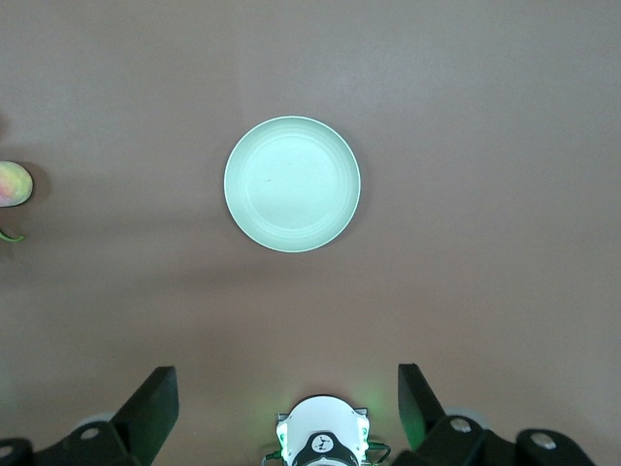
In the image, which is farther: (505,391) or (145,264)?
(505,391)

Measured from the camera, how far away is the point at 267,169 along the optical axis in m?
0.632

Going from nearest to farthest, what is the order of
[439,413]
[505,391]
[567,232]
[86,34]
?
[439,413] < [86,34] < [567,232] < [505,391]

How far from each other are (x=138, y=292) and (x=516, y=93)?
29.15 inches

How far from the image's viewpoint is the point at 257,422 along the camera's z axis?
763 mm

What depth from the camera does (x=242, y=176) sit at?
630mm

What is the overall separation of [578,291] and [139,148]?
0.833 metres

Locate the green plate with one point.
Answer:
(292,184)

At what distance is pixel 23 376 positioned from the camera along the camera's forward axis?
0.726 m

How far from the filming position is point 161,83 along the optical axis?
1.963 ft

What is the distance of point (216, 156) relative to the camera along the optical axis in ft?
2.062

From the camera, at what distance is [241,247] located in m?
0.668

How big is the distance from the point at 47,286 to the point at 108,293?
11.1cm

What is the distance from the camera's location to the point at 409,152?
63.1 centimetres

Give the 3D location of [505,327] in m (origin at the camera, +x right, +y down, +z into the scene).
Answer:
(0.369, 0.179, 0.717)

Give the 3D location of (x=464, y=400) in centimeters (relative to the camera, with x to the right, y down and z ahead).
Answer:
(30.8, 33.7, 75.7)

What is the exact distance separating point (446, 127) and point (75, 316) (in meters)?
0.749

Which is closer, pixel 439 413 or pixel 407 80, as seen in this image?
pixel 439 413
